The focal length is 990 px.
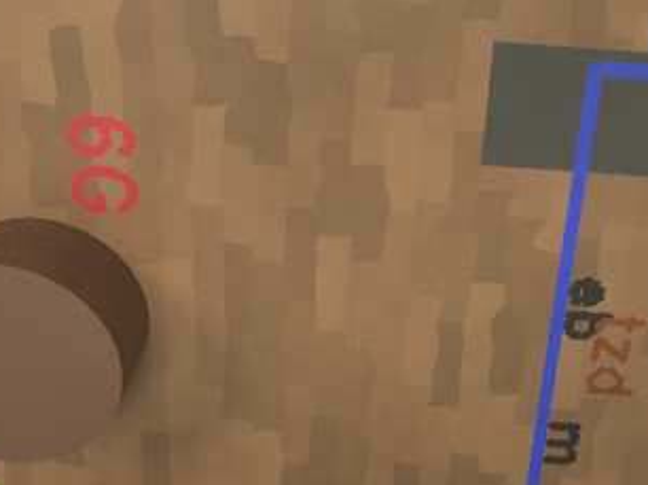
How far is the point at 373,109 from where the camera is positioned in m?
0.244

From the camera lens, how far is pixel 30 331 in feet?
0.808

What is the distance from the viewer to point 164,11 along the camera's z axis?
0.239m

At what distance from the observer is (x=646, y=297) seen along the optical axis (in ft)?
0.851

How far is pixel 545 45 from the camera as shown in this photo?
0.234 meters

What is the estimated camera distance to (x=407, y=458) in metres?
0.287

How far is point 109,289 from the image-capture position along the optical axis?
25.4 cm

